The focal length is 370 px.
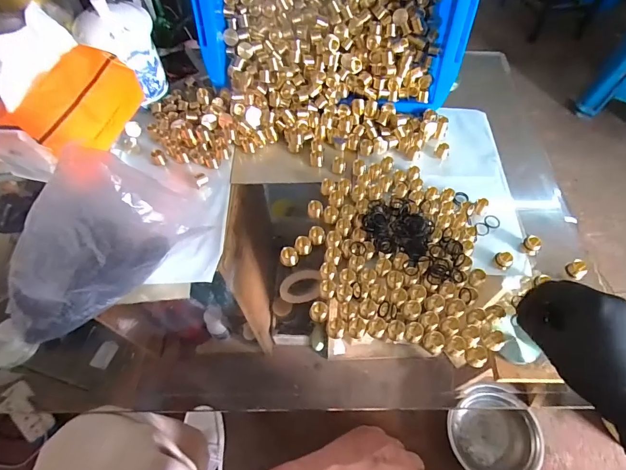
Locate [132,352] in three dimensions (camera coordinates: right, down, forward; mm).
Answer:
(-405, 265, 848)

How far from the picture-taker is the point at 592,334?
0.30 m

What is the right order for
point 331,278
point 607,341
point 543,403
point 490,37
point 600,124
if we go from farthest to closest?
point 490,37, point 600,124, point 543,403, point 331,278, point 607,341

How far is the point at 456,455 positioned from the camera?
70.6 cm

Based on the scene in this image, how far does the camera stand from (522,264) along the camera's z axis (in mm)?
439

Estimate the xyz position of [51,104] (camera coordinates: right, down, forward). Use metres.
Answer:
(-0.265, -0.133, 0.387)

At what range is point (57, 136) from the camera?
15.13 inches

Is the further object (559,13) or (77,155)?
(559,13)

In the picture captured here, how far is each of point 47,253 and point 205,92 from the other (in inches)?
12.63

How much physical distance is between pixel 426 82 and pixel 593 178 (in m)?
0.88

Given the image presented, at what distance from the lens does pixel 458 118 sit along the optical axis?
1.857ft

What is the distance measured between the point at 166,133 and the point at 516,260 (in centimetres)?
50.3

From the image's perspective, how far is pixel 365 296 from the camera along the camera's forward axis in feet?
1.35

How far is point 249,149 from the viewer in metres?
0.54

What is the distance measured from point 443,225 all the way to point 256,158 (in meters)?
0.28

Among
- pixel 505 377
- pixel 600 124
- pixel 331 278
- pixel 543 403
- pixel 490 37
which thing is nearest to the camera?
pixel 331 278

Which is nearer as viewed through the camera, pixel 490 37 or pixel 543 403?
pixel 543 403

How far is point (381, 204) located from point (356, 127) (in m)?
0.14

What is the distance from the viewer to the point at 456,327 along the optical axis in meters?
0.40

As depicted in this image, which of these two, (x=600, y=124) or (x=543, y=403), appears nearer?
(x=543, y=403)

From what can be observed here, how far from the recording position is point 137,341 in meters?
0.85

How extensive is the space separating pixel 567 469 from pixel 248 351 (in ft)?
2.31

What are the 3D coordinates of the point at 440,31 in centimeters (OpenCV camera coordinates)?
(18.6, -29.4, 52.3)
